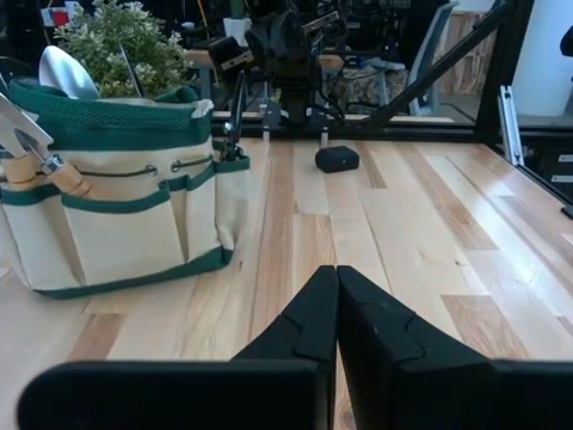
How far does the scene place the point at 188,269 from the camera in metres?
0.372

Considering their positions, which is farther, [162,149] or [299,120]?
[299,120]

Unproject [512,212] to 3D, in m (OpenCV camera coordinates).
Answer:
(0.305, -0.004, 0.506)

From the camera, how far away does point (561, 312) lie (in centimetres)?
33.7

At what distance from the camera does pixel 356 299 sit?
3.19 inches

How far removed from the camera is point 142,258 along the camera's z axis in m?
0.334

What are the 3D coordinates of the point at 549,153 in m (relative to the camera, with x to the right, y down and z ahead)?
(0.532, -0.125, 0.755)

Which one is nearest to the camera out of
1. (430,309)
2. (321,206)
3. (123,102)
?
(123,102)

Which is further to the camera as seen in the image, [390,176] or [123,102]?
[390,176]

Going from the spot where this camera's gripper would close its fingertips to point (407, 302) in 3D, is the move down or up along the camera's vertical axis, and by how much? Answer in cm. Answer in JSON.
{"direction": "down", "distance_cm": 6.0}

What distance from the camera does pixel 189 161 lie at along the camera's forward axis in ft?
1.009

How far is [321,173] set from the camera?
61.5 cm

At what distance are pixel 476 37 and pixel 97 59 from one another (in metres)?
0.632

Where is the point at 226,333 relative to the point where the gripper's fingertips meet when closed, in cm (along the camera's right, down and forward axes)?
(-6.4, 7.7, 20.9)

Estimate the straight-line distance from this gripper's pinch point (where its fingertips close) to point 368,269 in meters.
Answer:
0.298

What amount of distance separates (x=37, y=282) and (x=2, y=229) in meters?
0.052

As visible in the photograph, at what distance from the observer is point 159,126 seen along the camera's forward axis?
284 mm

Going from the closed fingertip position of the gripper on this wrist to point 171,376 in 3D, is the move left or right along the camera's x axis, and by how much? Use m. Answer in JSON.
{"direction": "left", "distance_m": 0.025}

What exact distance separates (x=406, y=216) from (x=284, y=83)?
1.230 feet

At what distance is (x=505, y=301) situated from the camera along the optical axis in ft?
1.149

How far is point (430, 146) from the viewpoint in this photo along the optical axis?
2.432ft

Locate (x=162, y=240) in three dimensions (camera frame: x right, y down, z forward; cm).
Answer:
(-10.3, 2.2, 32.9)

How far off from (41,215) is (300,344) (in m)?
0.306

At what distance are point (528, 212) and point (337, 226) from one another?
10.52 inches

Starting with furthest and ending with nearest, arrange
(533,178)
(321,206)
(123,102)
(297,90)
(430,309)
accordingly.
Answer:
1. (297,90)
2. (533,178)
3. (321,206)
4. (430,309)
5. (123,102)

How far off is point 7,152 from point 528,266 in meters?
0.480

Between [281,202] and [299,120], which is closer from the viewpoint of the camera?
[281,202]
